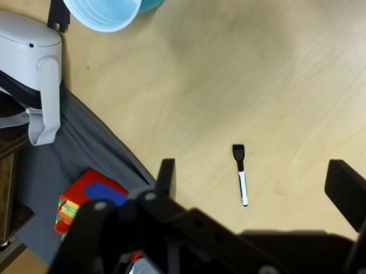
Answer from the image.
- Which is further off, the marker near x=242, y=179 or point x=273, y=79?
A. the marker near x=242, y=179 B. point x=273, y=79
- A.
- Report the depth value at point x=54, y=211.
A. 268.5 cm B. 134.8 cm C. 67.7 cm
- C.
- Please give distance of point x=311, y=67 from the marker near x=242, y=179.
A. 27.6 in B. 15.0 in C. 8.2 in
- C.
